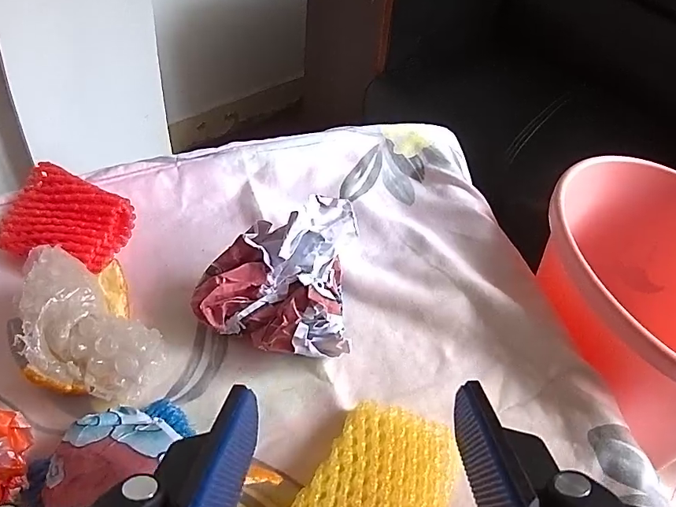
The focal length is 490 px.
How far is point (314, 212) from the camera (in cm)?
24.4
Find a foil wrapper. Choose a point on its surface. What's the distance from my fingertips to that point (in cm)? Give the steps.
Where the fingertips would meet: pixel (358, 399), depth: about 13.1 cm
Foil wrapper: pixel (273, 290), depth: about 24.0 cm
Ahead = object depth - fingertip depth = 24.0 - 13.1 = 10.9 cm
Right of the fingertips: about -4.3 cm
Down from the fingertips: about -2.6 cm
Straight-line distance = sqrt(ahead^2 + right^2 + down^2) = sqrt(10.9^2 + (-4.3)^2 + (-2.6)^2) = 12.0 cm
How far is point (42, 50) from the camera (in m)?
0.58
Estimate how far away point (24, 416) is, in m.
0.20
